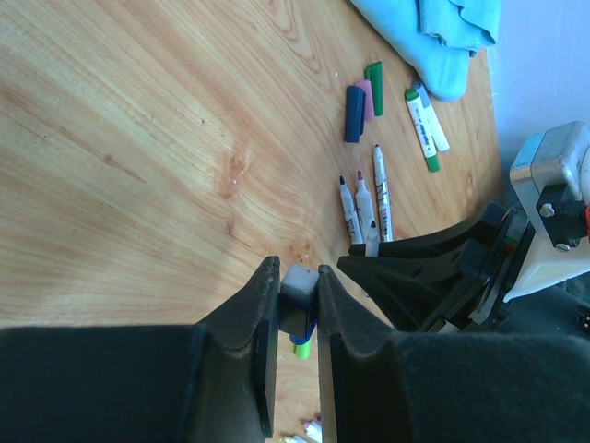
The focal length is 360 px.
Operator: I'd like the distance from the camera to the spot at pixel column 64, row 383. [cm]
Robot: 3.1 cm
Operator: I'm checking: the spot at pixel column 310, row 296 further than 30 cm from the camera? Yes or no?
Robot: no
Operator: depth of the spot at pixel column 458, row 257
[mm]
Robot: 188 mm
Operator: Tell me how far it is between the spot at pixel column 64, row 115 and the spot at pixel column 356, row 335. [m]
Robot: 0.134 m
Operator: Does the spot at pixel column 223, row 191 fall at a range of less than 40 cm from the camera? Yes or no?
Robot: yes
